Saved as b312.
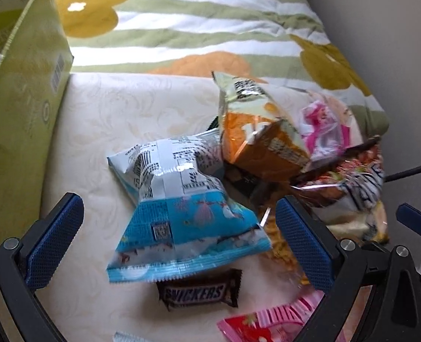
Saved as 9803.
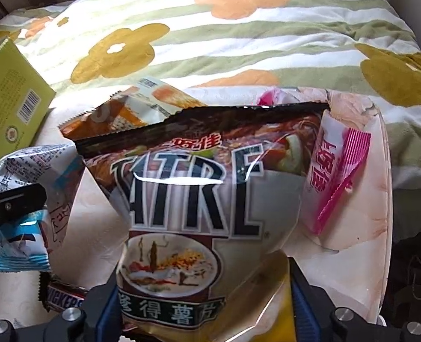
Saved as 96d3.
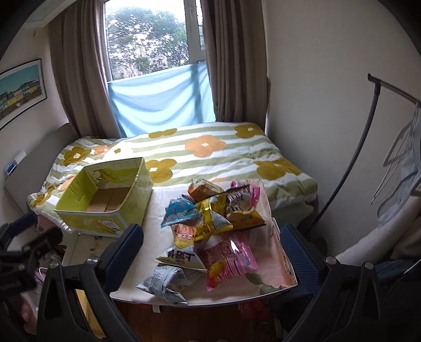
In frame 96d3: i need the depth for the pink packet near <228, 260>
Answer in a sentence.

The pink packet near <228, 260> is at a depth of 294 mm.

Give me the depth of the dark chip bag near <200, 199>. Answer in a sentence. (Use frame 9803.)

Seen from the camera, the dark chip bag near <200, 199> lies at a depth of 80 mm.

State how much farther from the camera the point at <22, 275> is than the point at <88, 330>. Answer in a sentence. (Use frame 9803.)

The range offset of the point at <22, 275> beyond the point at <88, 330> is 141 mm.

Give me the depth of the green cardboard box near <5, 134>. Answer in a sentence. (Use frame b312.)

The range from the camera to the green cardboard box near <5, 134> is 99 mm.

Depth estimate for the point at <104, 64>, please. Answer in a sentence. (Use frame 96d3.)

The point at <104, 64> is at a depth of 1073 mm.

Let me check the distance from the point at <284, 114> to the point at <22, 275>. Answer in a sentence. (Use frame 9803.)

The distance separating the point at <284, 114> and the point at <22, 275> is roughly 279 mm.

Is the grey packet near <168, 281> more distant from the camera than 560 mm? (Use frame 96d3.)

No.

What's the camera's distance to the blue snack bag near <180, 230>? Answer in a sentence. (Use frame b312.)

The blue snack bag near <180, 230> lies at roughly 146 mm from the camera.

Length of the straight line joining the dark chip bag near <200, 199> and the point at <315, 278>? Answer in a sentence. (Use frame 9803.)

As the crow flies, the dark chip bag near <200, 199> to the point at <315, 278> is 128 mm.

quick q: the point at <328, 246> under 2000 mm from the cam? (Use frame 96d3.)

Yes.

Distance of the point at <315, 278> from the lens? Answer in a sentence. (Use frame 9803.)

The z-distance from the camera to the point at <315, 278> is 160 mm.

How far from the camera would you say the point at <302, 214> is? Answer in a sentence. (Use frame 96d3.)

The point at <302, 214> lies at roughly 730 mm from the camera.

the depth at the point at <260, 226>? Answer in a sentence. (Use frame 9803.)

The distance from the camera to the point at <260, 226> is 83 mm.

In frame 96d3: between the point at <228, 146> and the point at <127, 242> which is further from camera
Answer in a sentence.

Of the point at <228, 146> and the point at <127, 242>, the more distant from the viewpoint is the point at <228, 146>.

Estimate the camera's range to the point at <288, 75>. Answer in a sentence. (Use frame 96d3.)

The range from the camera to the point at <288, 75> is 882 mm.

